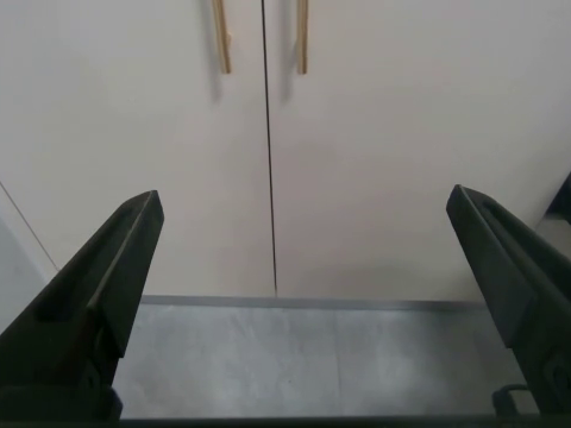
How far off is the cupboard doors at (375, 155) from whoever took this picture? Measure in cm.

51.0 centimetres

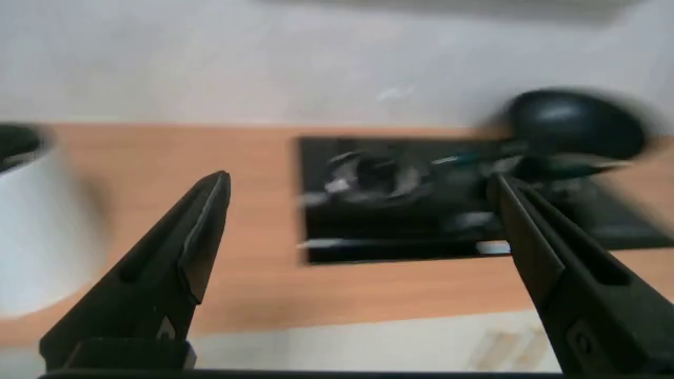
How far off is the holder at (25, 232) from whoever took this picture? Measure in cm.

39.6 centimetres

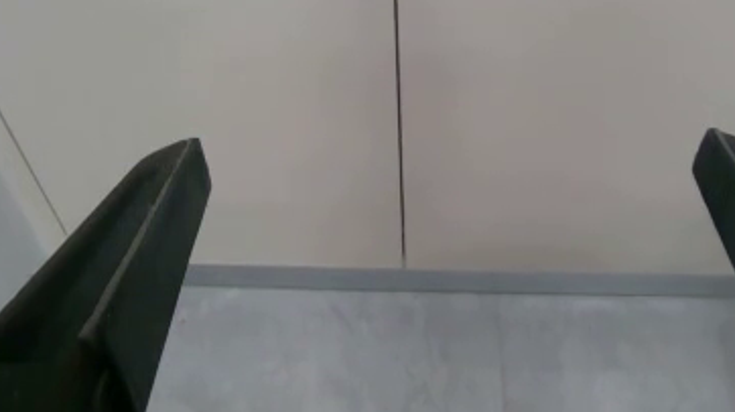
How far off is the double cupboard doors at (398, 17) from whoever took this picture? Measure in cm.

56.4 centimetres

